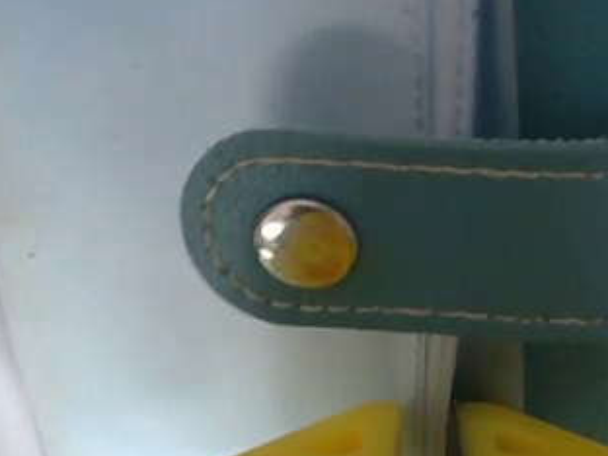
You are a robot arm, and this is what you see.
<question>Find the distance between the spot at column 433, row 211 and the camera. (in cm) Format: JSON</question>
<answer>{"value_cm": 6.7}</answer>
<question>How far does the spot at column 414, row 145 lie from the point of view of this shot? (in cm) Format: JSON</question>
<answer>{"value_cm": 6.5}</answer>
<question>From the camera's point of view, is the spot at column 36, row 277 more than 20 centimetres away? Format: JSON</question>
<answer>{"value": false}</answer>
